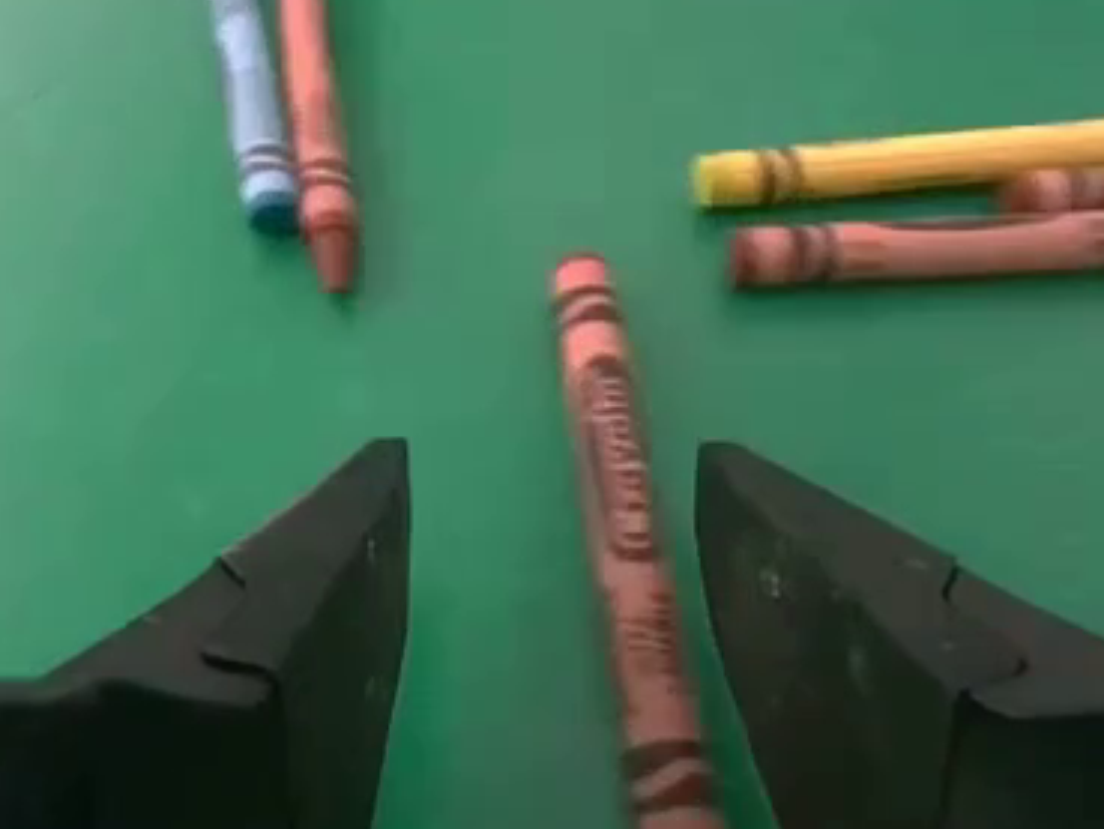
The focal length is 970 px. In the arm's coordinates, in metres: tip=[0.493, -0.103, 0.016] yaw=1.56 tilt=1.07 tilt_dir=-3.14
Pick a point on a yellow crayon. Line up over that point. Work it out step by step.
Yellow crayon: at (851, 169)
Where the gripper would land: (554, 542)
Gap right in the picture ≈ 0.048 m
Gap up in the picture ≈ 0.057 m
Picture right, in the arm's axes = (cos(yaw), sin(yaw)) = (cos(1.56), sin(1.56)) = (0.011, 1.000)
Picture up, in the arm's axes = (-sin(yaw), cos(yaw)) = (-1.000, 0.011)
Move = gap right * picture right + gap up * picture up = 0.048 * (0.011, 1.000) + 0.057 * (-1.000, 0.011) = (-0.056, 0.049) m
New position = tip + move = (0.493, -0.103) + (-0.056, 0.049) = (0.437, -0.054) m
Distance to move = sqrt((-0.056)^2 + 0.049^2) = 0.074 m
Lined up already (within 0.02 m)? 0.074 >= 0.02, so no
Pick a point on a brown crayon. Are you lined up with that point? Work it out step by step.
Brown crayon: at (662, 758)
Where the gripper would land: (554, 542)
Gap right in the picture ≈ 0.010 m
Gap up in the picture ≈ -0.027 m
Picture right, in the arm's axes = (cos(yaw), sin(yaw)) = (cos(1.56), sin(1.56)) = (0.011, 1.000)
Picture up, in the arm's axes = (-sin(yaw), cos(yaw)) = (-1.000, 0.011)
Move = gap right * picture right + gap up * picture up = 0.010 * (0.011, 1.000) + (-0.027) * (-1.000, 0.011) = (0.027, 0.010) m
New position = tip + move = (0.493, -0.103) + (0.027, 0.010) = (0.520, -0.093) m
Distance to move = sqrt(0.027^2 + 0.010^2) = 0.029 m
Lined up (within 0.02 m)? 0.029 >= 0.02, so no
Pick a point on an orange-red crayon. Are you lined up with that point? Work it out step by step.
Orange-red crayon: at (330, 216)
Where the gripper would land: (554, 542)
Gap right in the picture ≈ -0.032 m
Gap up in the picture ≈ 0.050 m
Picture right, in the arm's axes = (cos(yaw), sin(yaw)) = (cos(1.56), sin(1.56)) = (0.011, 1.000)
Picture up, in the arm's axes = (-sin(yaw), cos(yaw)) = (-1.000, 0.011)
Move = gap right * picture right + gap up * picture up = -0.032 * (0.011, 1.000) + 0.050 * (-1.000, 0.011) = (-0.050, -0.031) m
New position = tip + move = (0.493, -0.103) + (-0.050, -0.031) = (0.443, -0.134) m
Distance to move = sqrt((-0.050)^2 + (-0.031)^2) = 0.059 m
Lined up (within 0.02 m)? 0.059 >= 0.02, so no
